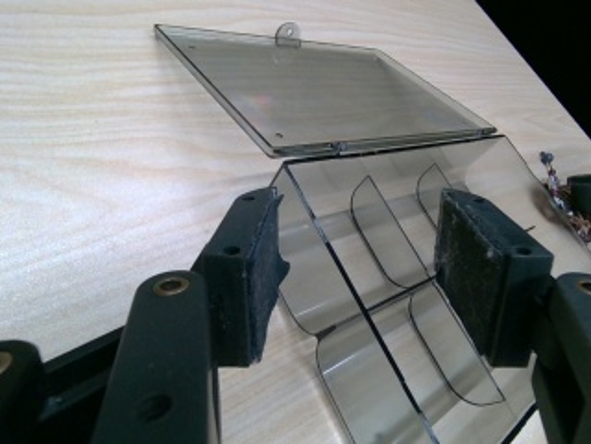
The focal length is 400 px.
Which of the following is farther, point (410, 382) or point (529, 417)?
point (410, 382)

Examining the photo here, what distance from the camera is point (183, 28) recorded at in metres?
0.237

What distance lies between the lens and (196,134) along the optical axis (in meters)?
0.201

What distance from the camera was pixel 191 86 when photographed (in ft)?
0.709

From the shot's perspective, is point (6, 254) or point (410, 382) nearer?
point (6, 254)

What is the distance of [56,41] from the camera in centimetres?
19.3

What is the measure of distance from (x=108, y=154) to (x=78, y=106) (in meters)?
0.027

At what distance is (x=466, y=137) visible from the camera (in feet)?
0.759

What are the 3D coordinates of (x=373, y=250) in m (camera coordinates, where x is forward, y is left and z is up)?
(0.210, -0.042, -0.015)

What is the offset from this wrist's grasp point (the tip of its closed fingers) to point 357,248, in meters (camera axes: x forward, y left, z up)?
(0.096, -0.012, -0.012)

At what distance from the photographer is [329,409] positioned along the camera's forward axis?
0.516 ft

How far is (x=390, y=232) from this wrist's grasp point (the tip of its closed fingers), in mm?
118

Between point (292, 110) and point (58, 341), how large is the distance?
168mm

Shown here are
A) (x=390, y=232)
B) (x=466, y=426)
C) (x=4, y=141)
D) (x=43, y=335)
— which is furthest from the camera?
(x=390, y=232)

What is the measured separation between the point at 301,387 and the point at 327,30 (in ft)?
0.873

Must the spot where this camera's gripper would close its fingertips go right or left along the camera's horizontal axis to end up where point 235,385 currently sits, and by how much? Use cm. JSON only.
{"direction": "left", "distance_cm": 4.2}

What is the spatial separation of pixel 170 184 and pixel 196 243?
3.0cm

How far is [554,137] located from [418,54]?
0.195 meters

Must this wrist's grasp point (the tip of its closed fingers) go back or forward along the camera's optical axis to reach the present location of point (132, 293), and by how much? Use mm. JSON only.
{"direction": "forward", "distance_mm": 40}

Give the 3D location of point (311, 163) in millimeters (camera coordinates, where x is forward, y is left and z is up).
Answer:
(163, -7, 24)

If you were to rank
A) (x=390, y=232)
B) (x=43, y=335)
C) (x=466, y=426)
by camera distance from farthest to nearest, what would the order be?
(x=390, y=232) > (x=466, y=426) > (x=43, y=335)

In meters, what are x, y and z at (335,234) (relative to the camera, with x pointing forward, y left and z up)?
(0.204, -0.021, -0.006)

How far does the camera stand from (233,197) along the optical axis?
7.49 inches

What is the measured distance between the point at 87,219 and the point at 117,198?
14 millimetres

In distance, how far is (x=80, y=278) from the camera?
0.477 ft

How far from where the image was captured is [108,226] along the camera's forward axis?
0.159 m

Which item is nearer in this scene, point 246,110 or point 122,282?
point 122,282
